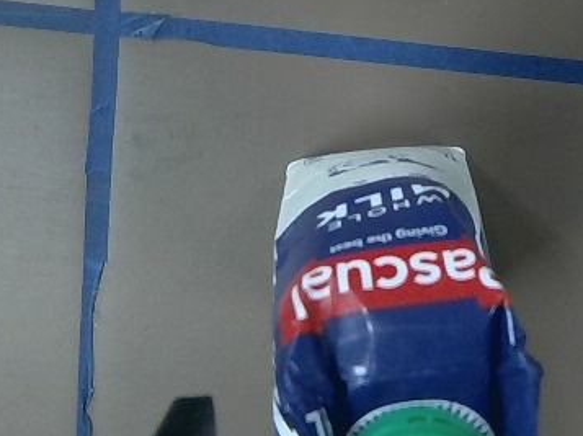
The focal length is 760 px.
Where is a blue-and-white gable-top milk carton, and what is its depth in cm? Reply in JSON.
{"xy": [392, 291], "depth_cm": 15.3}
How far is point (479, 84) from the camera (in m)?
0.31
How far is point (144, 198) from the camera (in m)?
0.32
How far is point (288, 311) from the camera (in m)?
0.15
